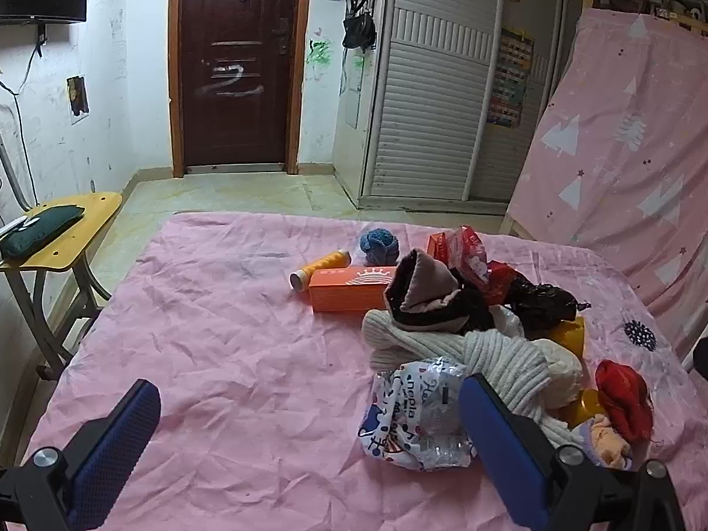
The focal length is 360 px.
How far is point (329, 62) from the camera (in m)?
2.097
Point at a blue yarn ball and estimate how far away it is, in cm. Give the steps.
Position in the image: (380, 247)
Edges: (360, 247), (398, 247)
Apparent size = 398 - 360 = 38 px
Physical size ~ 3.5 cm
Depth = focal length * physical size / apparent size = 360 * 3.5 / 38 = 33.2 cm
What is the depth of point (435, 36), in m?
1.542
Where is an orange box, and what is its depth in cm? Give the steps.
Position in the image: (344, 290)
Edges: (352, 267), (352, 312)
Apparent size = 312 - 267 = 45 px
Physical size ~ 3.3 cm
Depth = focal length * physical size / apparent size = 360 * 3.3 / 45 = 26.4 cm
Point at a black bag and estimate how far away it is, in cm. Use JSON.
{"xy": [357, 28], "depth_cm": 151.6}
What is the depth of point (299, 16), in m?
1.870
